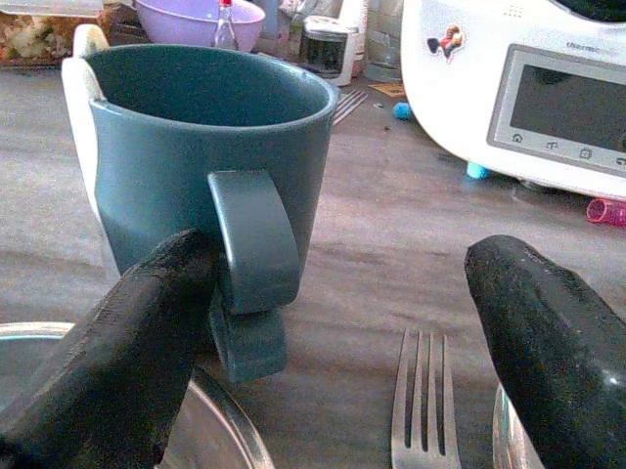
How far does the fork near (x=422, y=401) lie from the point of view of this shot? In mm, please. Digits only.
146
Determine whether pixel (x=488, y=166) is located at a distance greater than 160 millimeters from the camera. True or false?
true
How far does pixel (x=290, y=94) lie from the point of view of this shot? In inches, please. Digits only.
6.1
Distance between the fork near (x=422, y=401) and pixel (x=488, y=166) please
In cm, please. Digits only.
22.0
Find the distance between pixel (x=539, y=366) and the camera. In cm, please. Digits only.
6.8
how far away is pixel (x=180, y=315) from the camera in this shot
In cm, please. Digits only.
7.4
